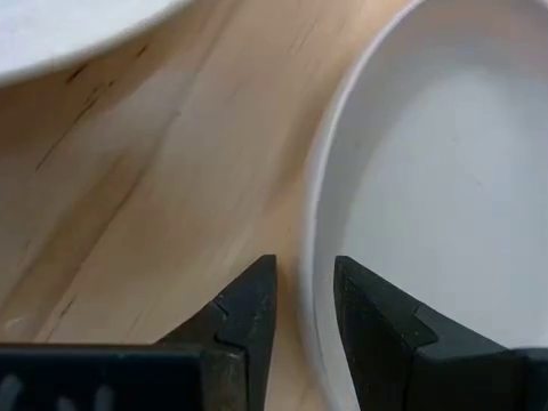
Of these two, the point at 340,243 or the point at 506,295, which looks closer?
the point at 340,243

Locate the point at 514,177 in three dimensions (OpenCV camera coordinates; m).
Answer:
(0.107, -0.012, 0.163)

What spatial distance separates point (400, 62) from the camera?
0.13 metres

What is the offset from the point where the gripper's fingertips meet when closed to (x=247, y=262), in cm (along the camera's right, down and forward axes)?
(-1.8, -0.3, 0.0)

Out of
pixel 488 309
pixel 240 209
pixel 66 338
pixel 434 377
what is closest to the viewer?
pixel 434 377

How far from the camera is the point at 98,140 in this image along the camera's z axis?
8.9 cm

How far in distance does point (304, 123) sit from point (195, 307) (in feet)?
0.21

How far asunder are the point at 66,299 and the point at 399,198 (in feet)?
0.35

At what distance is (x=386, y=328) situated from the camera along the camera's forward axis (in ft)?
0.22

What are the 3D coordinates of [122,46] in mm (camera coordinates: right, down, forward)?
(-37, -39, 91)

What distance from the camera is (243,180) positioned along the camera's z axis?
0.355ft

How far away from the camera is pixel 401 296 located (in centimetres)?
7.7

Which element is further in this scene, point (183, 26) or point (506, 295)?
point (506, 295)

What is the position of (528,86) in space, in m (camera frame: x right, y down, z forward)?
(0.112, -0.053, 0.161)

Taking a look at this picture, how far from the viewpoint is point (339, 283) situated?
0.09 m

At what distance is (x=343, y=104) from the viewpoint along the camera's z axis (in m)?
0.11

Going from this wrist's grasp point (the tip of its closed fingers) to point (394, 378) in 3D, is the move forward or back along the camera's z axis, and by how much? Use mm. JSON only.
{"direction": "back", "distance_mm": 44}

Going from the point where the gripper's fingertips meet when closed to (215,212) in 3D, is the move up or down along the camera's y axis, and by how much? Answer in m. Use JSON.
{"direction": "up", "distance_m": 0.018}

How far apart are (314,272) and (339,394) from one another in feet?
0.14

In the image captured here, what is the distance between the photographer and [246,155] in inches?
4.27

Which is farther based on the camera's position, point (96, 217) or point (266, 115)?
point (266, 115)

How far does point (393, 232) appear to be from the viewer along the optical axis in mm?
132

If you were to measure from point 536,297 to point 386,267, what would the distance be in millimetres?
92

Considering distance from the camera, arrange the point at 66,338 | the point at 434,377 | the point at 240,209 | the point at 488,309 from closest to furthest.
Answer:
1. the point at 434,377
2. the point at 66,338
3. the point at 240,209
4. the point at 488,309

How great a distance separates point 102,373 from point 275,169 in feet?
0.28

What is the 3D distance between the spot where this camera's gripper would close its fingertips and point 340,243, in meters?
0.02

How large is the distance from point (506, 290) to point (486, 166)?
0.183 feet
